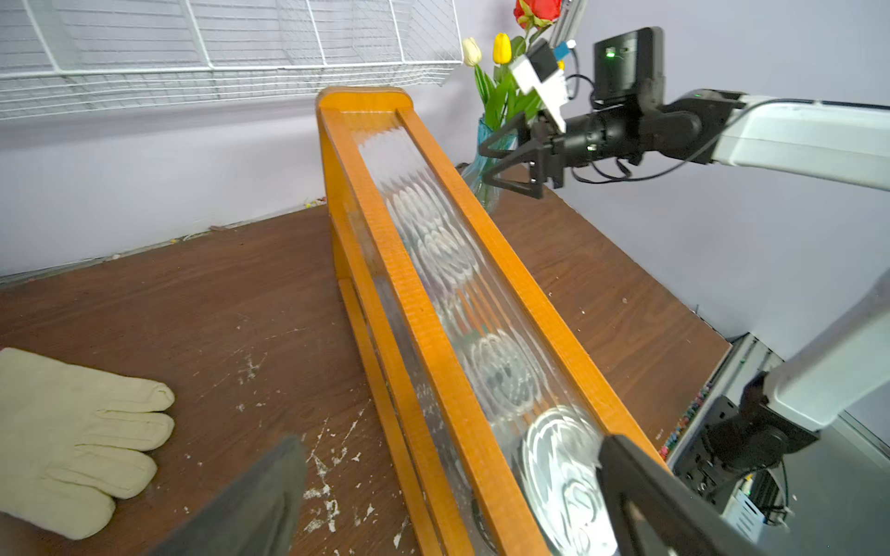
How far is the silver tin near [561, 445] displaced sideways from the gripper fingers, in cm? 6.6 cm to the right.
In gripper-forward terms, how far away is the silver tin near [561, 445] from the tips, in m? 0.059 m.
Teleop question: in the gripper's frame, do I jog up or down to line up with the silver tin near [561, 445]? Down.
